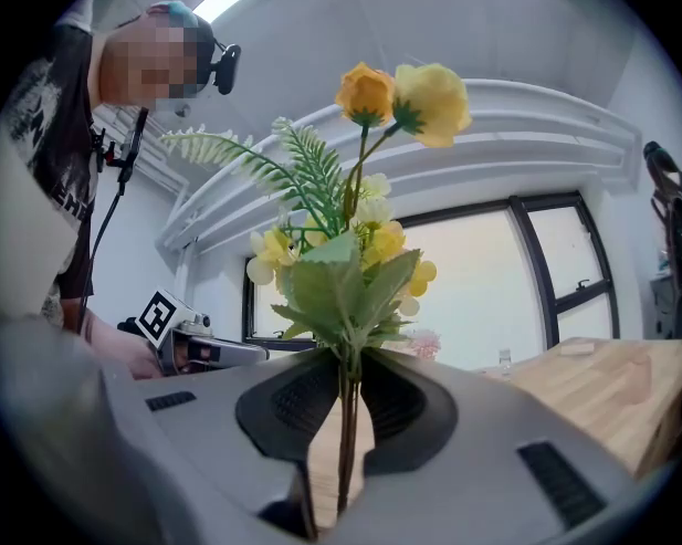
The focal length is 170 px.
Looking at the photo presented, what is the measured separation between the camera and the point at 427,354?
0.301m

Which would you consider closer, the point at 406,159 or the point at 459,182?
the point at 459,182

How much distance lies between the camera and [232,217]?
1.363 metres

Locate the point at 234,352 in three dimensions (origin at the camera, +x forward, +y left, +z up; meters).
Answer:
(0.175, 0.130, -0.097)

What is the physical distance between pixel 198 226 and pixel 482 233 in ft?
8.114

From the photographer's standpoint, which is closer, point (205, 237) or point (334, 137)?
point (334, 137)

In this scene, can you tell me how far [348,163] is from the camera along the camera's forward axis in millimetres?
925

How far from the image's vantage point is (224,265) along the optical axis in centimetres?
148.9

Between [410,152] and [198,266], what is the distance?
249.4 cm

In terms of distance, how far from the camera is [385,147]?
807 millimetres

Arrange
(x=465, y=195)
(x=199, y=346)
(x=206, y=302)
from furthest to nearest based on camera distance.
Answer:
(x=206, y=302) > (x=465, y=195) > (x=199, y=346)

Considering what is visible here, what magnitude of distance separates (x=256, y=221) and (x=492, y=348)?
2112mm

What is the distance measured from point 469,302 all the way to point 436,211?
0.698 m

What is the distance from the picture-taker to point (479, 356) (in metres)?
0.824

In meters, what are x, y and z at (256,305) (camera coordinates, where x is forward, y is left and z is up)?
(1.597, 0.858, -0.340)

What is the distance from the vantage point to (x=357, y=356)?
9.3 cm

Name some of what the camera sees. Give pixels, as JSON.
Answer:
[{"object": "stems", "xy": [348, 431]}, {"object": "yellow blooms", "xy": [402, 98]}]

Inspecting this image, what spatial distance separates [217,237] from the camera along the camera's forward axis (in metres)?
1.607
